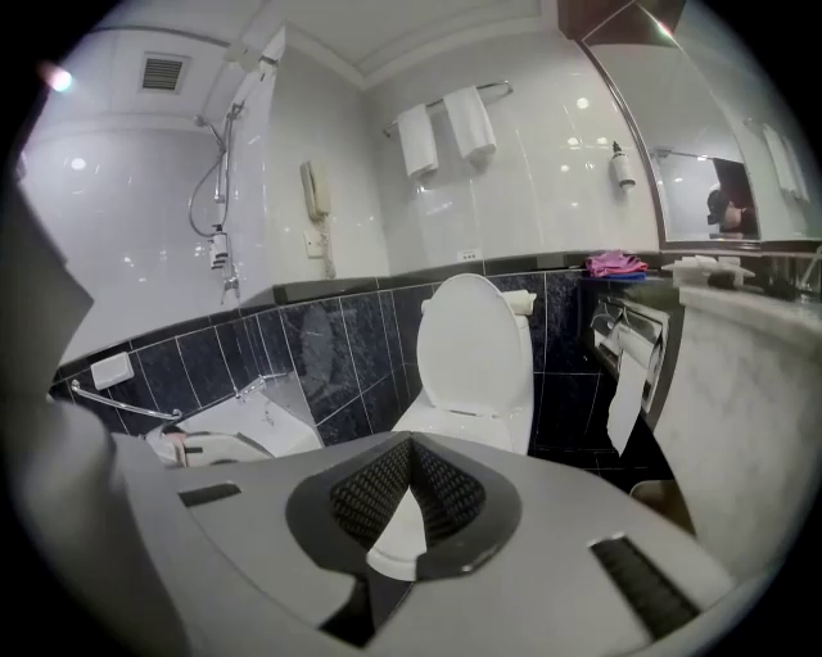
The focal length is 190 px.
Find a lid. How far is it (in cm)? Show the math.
Pixel: (469, 348)
Edges: (418, 345), (520, 345)
Apparent size = 520 - 418 = 102 px
Actual size ≈ 33.3 cm
Depth = focal length * actual size / apparent size = 190 * 33.3 / 102 = 62.0 cm
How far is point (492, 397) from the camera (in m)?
0.562
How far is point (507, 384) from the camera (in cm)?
53.8
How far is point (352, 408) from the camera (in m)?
0.736
